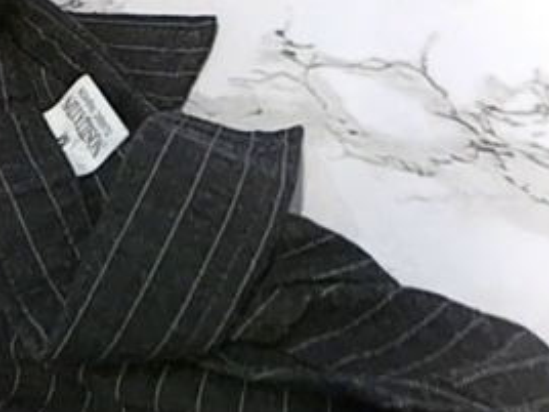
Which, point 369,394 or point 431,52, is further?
point 431,52

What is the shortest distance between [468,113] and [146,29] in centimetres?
12.0

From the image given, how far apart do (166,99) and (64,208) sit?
54 millimetres

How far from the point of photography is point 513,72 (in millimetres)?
241

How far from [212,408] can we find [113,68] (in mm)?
120

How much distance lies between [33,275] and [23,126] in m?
0.054

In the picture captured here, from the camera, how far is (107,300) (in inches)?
7.39

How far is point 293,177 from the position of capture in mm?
218

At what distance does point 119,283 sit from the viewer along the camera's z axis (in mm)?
189

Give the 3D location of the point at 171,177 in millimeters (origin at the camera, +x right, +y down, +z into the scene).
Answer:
(-30, -8, 205)

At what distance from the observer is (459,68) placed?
243 millimetres

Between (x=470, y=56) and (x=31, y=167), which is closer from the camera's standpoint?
(x=31, y=167)

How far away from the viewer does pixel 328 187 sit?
227 millimetres

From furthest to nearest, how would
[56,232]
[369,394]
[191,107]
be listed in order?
[191,107] > [56,232] > [369,394]

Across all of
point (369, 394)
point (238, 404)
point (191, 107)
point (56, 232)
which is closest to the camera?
point (369, 394)

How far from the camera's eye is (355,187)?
0.742ft

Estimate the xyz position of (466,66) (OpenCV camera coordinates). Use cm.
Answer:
(6.8, -5.0, 24.3)

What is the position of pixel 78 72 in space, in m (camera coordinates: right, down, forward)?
(-0.066, -0.047, 0.235)

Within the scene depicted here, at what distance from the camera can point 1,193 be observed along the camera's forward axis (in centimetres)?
21.5

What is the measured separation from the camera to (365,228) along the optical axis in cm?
21.9

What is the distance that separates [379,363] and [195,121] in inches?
3.91

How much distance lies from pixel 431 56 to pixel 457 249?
0.241ft

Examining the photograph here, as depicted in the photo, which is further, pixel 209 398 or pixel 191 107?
pixel 191 107
